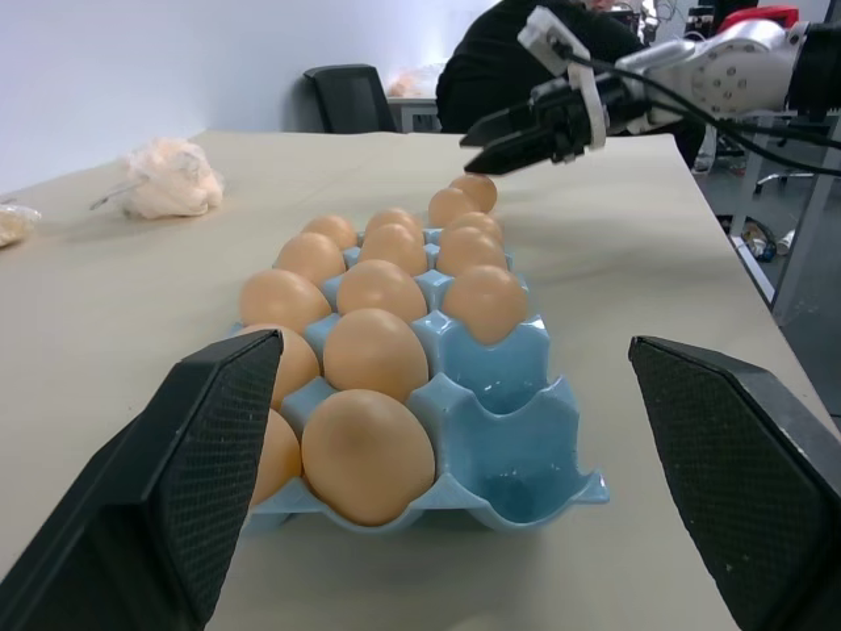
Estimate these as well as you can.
the smooth tan-brown oval egg near column 365, row 450 est. width (centimeters): 3
